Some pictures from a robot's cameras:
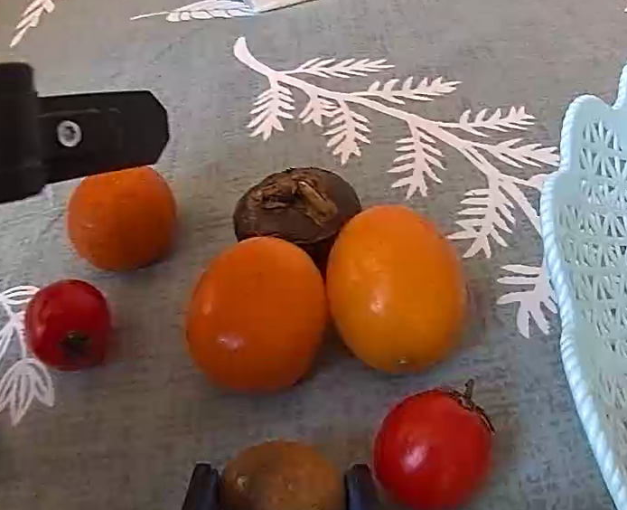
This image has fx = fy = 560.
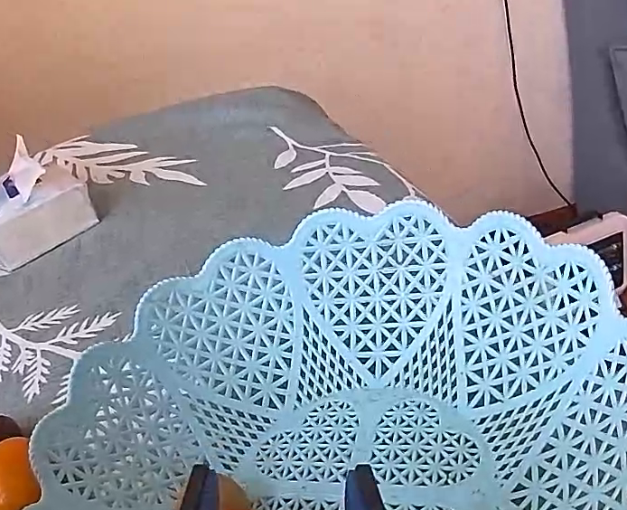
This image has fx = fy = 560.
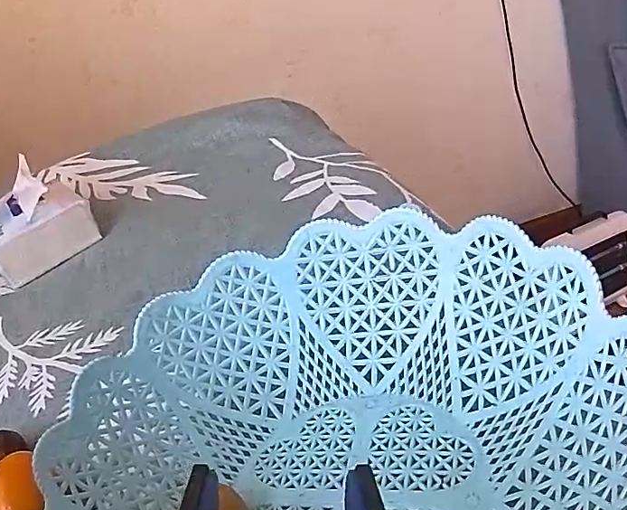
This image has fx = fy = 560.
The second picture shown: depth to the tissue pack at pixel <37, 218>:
0.414 meters.
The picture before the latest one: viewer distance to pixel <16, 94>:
1.093 meters.
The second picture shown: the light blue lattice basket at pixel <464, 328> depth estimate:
0.220 meters.
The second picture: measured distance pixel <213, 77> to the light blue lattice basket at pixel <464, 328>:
1.116 meters.
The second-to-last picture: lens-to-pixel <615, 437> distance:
0.145 meters.
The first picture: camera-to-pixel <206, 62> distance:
0.295 meters.
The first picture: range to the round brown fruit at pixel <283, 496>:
0.105 meters.
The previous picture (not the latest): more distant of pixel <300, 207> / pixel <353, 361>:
Pixel <300, 207>.
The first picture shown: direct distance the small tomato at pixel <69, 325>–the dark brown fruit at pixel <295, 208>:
0.076 meters.
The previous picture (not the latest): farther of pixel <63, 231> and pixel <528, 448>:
Pixel <63, 231>.
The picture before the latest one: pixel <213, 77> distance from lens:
1.209 meters.
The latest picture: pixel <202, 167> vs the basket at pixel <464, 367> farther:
Pixel <202, 167>.
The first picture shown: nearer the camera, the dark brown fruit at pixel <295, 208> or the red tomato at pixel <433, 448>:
The red tomato.
